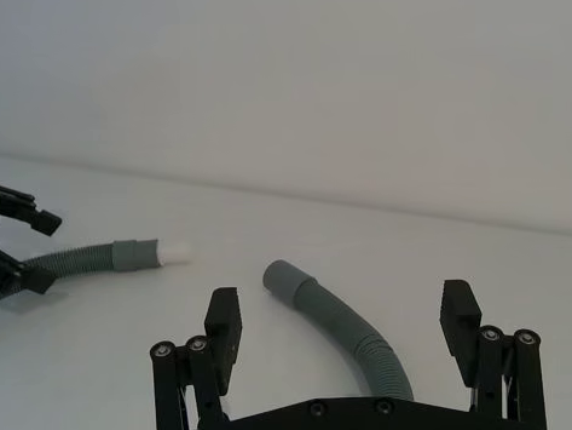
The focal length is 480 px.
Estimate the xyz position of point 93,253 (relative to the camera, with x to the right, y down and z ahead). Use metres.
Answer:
(-0.156, 0.032, 0.397)

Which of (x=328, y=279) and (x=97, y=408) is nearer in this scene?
(x=97, y=408)

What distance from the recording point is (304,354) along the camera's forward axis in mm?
308

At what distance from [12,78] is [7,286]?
0.36 metres

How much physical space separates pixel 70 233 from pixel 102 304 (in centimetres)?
13.5

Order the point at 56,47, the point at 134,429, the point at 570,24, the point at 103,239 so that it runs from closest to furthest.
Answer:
the point at 134,429 < the point at 570,24 < the point at 103,239 < the point at 56,47

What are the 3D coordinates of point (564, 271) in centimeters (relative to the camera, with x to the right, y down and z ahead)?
(22.3, 4.5, 36.1)

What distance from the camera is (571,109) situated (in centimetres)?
36.6

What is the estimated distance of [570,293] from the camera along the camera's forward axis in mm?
337

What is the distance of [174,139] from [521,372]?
478mm

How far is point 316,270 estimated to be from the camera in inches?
15.36

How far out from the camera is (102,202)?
1.746 ft

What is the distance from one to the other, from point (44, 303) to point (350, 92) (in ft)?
1.01

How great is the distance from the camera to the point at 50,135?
623mm

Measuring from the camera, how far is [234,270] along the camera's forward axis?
400 millimetres

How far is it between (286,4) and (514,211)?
0.908 ft

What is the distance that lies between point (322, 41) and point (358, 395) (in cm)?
30.1

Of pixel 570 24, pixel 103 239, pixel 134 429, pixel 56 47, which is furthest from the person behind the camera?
pixel 56 47

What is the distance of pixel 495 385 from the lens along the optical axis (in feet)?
0.43

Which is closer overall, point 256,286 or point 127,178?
point 256,286

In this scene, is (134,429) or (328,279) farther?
(328,279)

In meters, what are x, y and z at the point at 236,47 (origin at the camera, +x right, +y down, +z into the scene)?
(-0.046, -0.159, 0.464)

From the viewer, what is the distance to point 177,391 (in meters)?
0.14
